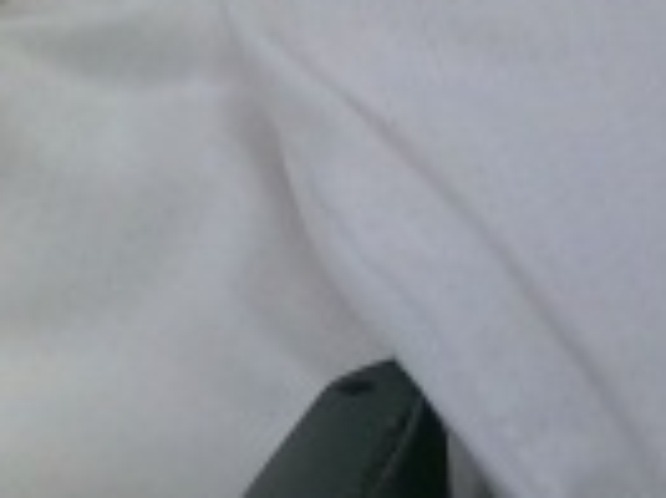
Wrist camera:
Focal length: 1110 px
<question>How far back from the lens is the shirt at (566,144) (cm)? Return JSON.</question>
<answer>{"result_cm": 10.3}</answer>
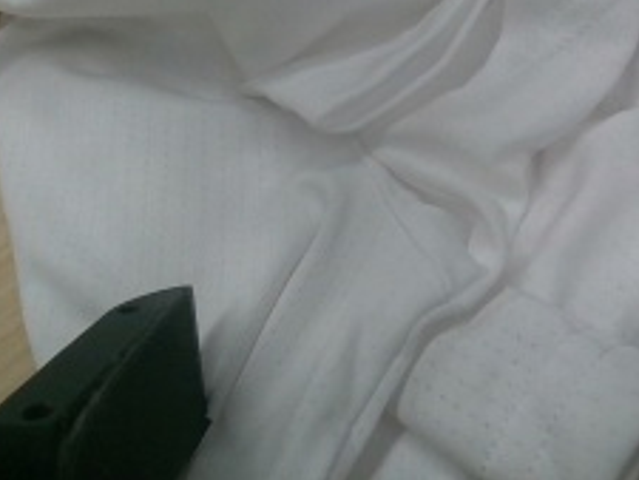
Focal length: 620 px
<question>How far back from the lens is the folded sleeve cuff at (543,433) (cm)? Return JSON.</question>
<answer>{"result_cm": 9.2}</answer>
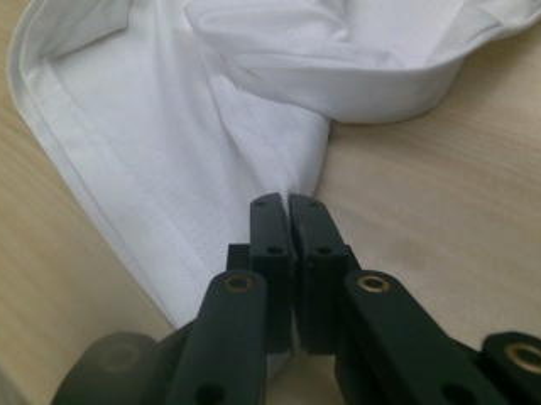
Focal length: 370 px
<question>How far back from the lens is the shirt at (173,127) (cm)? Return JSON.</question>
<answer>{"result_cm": 14.8}</answer>
